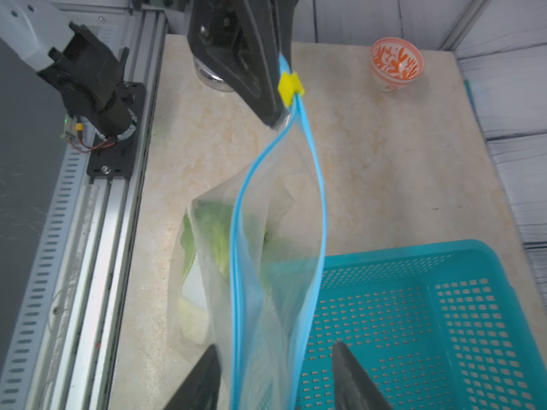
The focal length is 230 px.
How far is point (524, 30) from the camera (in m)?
0.43
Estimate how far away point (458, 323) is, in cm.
32.8
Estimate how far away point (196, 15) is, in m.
0.14
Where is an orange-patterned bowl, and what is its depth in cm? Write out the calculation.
Location: (396, 62)
Edge pixels: (384, 37), (405, 86)
Size in pixels = √((405 − 384)² + (86 − 37)²) = 53 px
Physical size ≈ 10.9 cm
Depth = focal length × physical size ÷ size in pixels = 230 × 10.9 ÷ 53 = 47.3 cm
